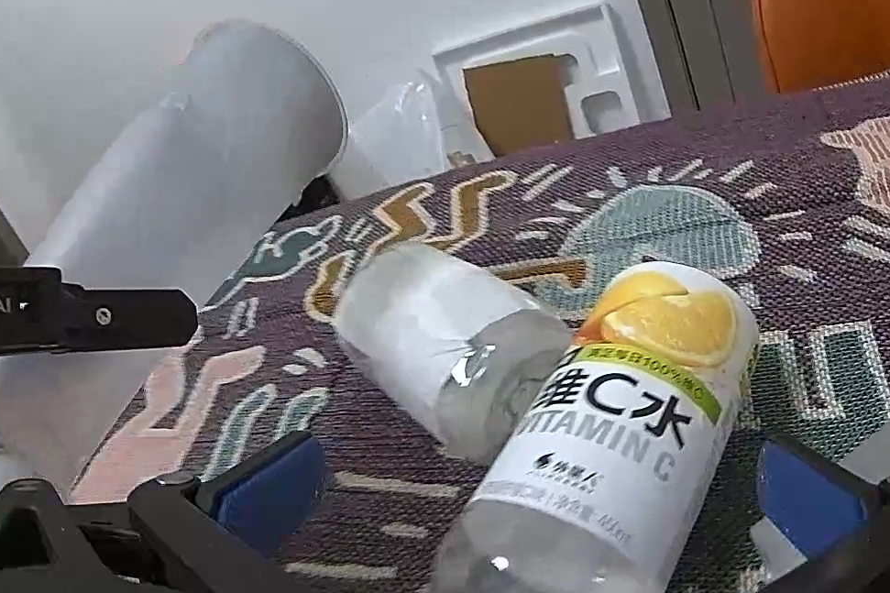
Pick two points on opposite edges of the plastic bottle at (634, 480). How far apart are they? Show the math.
Real size ≈ 5.8 cm
Opposite edges: (526, 413), (695, 519)
Size in the image = sqrt((695 - 526)^2 + (519 - 413)^2) = 199 px
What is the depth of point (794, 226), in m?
0.31
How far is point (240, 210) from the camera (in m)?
0.23
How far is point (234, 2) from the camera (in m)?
1.64
